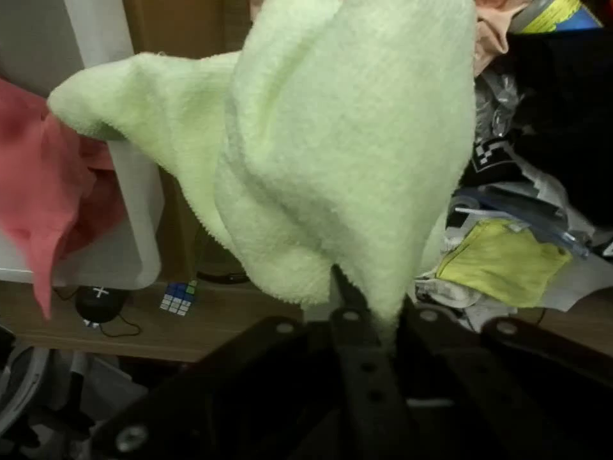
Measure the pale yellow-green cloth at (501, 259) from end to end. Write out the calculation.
True span ≈ 15.3 cm
Edges: (460, 244), (552, 278)
Apparent span = √((552 - 460)² + (278 - 244)²) = 98 px
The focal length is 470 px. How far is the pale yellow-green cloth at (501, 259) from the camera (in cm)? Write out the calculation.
Distance from the camera = focal length · true span / apparent span = 470 · 15.3 / 98 = 73.4 cm
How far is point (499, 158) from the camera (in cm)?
65.2
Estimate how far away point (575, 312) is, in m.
0.872
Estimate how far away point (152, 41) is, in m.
0.370
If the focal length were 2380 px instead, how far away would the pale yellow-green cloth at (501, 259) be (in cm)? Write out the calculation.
Distance from the camera = focal length · true span / apparent span = 2380 · 15.3 / 98 = 371.6 cm
